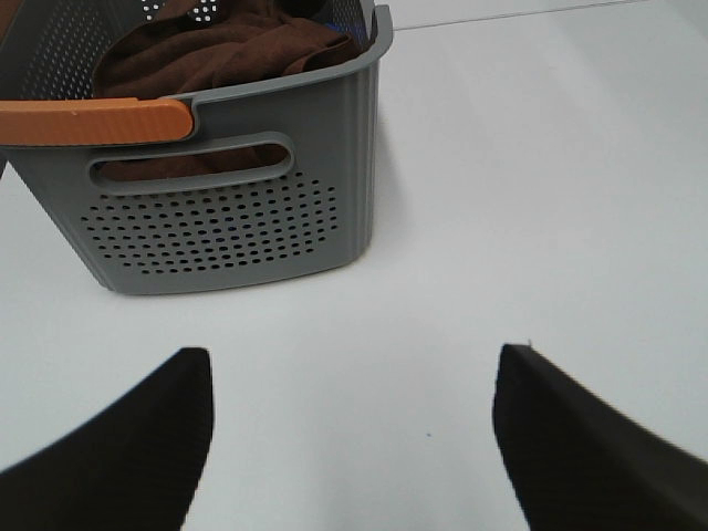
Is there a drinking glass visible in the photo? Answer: No, there is not.
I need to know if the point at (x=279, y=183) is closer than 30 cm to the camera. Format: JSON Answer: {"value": false}
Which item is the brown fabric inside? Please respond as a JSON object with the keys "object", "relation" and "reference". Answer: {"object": "brown fabric", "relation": "in", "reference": "basket"}
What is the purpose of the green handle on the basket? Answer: The handle is orange, not green.
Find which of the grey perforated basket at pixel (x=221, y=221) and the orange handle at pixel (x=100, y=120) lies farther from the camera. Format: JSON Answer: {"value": "grey perforated basket"}
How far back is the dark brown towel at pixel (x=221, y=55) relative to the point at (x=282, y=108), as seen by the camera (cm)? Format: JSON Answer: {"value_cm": 10.8}
